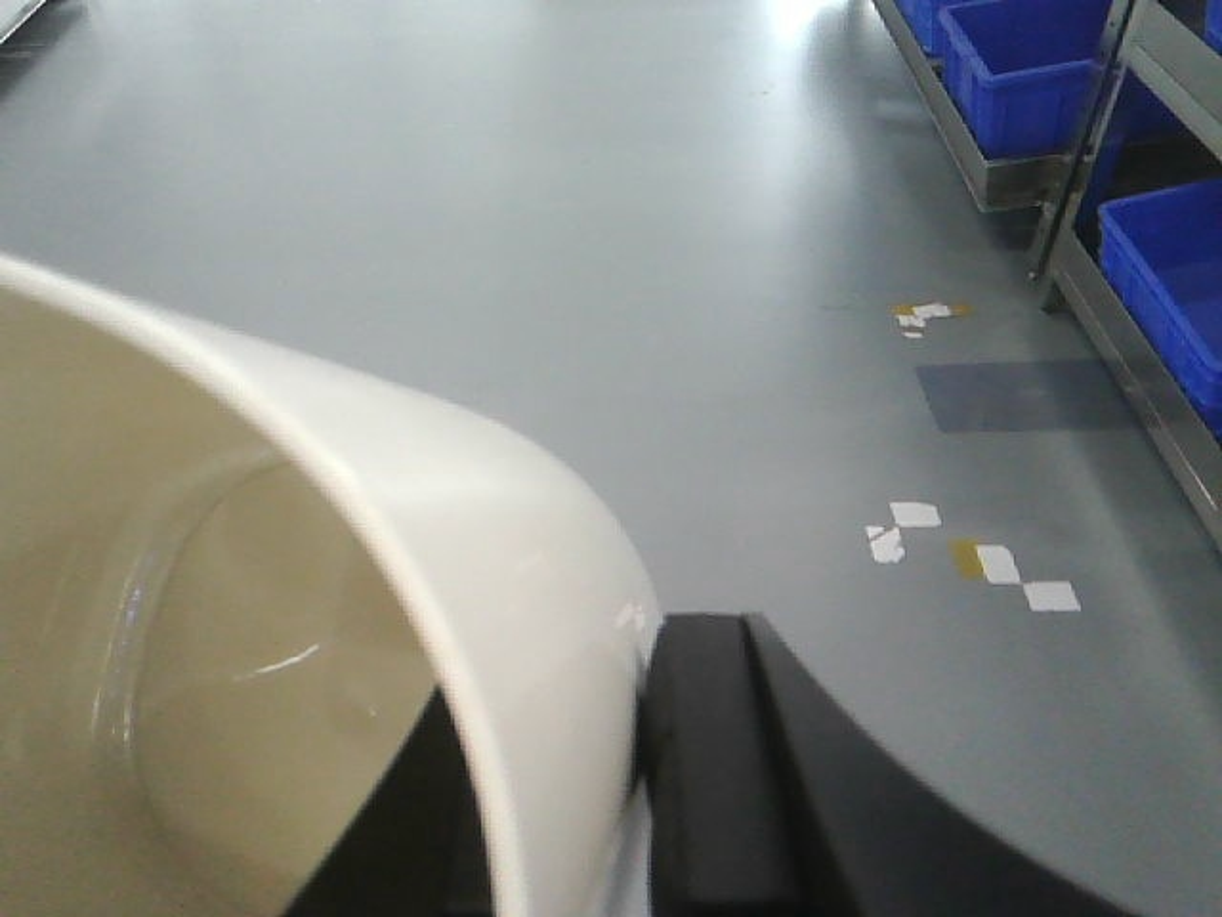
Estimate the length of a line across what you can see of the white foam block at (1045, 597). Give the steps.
True size ~ 6.5 cm
Opposite edges: (1028, 597), (1075, 597)
Apparent size = 1075 - 1028 = 47 px
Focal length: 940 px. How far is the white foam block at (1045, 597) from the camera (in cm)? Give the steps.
Depth = focal length * true size / apparent size = 940 * 6.5 / 47 = 130.0 cm
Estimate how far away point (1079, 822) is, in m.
1.100
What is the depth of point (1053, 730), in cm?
118.0
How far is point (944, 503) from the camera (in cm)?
142.9
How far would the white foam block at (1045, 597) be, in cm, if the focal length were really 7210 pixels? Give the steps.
Depth = focal length * true size / apparent size = 7210 * 6.5 / 47 = 997.1 cm
